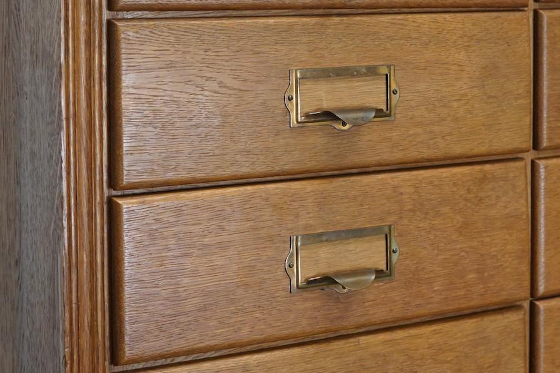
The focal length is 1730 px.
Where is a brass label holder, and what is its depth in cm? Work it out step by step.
Pixel: (342, 259)
Opposite edges: (284, 268), (398, 250)
Apparent size = √((398 - 284)² + (268 - 250)²) = 115 px
True size ≈ 9.0 cm
Depth = focal length · true size / apparent size = 1730 · 9.0 / 115 = 135.4 cm
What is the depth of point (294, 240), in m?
1.337
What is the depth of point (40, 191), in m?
1.285
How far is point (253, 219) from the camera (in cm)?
132.0
